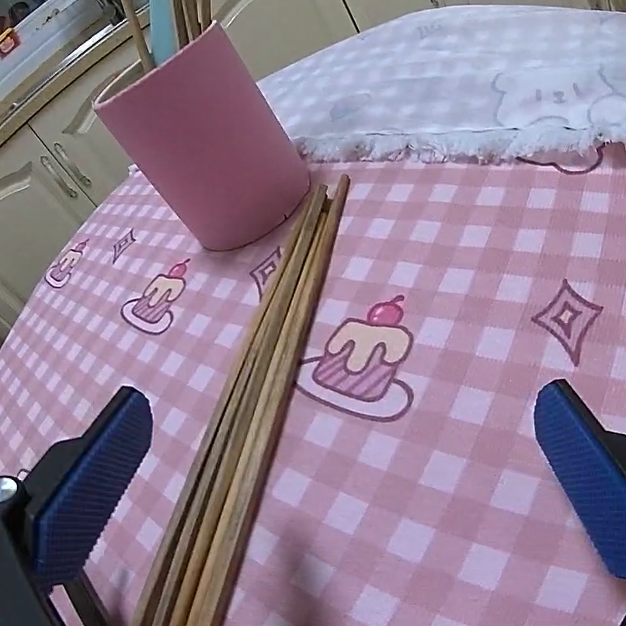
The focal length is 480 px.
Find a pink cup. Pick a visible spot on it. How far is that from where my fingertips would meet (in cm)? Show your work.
Where the fingertips would meet: pixel (348, 384), depth ≈ 12.9 cm
Pink cup: pixel (195, 122), depth ≈ 22.2 cm
Ahead = object depth - fingertip depth = 22.2 - 12.9 = 9.3 cm
Right of the fingertips ≈ -7.4 cm
Down from the fingertips ≈ -10.0 cm
Straight-line distance = sqrt(ahead^2 + right^2 + down^2) = sqrt(9.3^2 + (-7.4)^2 + (-10.0)^2) = 15.5 cm
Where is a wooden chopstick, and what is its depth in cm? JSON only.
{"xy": [225, 553], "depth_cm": 14.1}
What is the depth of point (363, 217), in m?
0.243
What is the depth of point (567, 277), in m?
0.169
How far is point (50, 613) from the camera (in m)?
0.043
